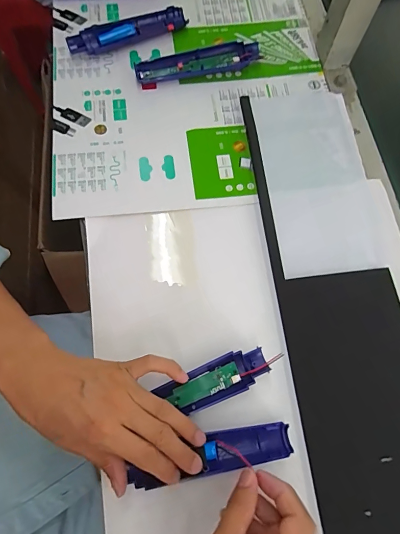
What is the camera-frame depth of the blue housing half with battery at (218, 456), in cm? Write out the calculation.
Edge pixels: (128, 473), (288, 436)
Real span across the line of sight ≈ 15.3 cm
Span in the image = √((288 − 128)² + (473 − 436)²) = 164 px
Focal length ≈ 350 px
Depth = focal length × real span / span in the image = 350 × 15.3 / 164 = 32.7 cm
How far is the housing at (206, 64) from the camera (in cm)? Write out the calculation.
Edge pixels: (136, 76), (259, 51)
Real span across the line of sight ≈ 17.0 cm
Span in the image = √((259 − 136)² + (76 − 51)²) = 126 px
Depth = focal length × real span / span in the image = 350 × 17.0 / 126 = 47.2 cm
